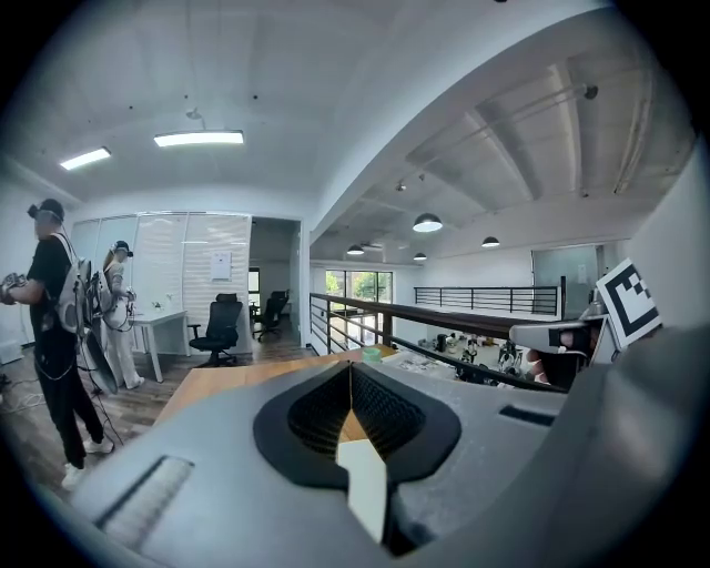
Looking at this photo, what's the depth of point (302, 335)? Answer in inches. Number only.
113.3
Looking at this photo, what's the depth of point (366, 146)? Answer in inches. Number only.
50.1
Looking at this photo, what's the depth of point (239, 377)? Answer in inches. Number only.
21.6
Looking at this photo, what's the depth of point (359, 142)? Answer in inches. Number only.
55.0
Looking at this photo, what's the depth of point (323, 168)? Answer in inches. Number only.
98.4
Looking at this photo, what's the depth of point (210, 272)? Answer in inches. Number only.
86.3
